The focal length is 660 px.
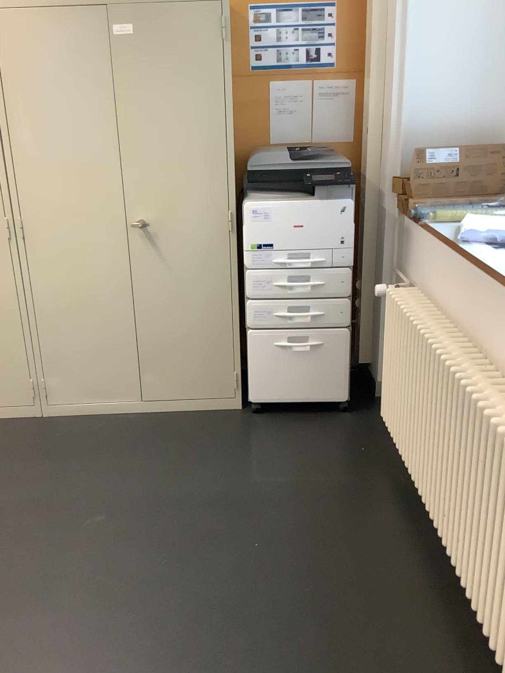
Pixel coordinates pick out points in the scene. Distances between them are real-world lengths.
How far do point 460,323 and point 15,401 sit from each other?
7.06ft

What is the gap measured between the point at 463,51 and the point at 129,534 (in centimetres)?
243

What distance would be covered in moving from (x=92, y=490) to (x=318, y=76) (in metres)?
2.22

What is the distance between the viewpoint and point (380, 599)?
207 centimetres

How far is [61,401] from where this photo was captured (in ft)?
10.7

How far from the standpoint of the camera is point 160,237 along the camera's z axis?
2995mm

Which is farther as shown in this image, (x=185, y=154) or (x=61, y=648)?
(x=185, y=154)

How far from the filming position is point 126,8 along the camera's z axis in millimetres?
2649

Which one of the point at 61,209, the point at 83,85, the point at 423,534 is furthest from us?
the point at 61,209

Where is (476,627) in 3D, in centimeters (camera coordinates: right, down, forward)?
(64, 83, 193)

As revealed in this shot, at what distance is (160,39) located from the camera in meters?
2.69

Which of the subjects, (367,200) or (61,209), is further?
(367,200)

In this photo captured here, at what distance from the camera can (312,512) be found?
2.50 metres

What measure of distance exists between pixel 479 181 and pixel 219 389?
154 centimetres

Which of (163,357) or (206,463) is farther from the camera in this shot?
(163,357)

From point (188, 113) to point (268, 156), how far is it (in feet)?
1.69

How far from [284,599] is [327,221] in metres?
1.60

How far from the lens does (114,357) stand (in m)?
3.21

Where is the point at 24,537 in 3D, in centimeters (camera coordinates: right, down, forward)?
(-82, 72, 238)

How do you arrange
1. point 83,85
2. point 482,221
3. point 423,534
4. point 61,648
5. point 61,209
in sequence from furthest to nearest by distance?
point 61,209
point 83,85
point 482,221
point 423,534
point 61,648

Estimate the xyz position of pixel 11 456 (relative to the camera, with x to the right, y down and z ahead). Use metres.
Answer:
(-1.07, 0.54, 2.93)

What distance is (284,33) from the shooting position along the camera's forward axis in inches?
124

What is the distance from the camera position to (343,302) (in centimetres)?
305
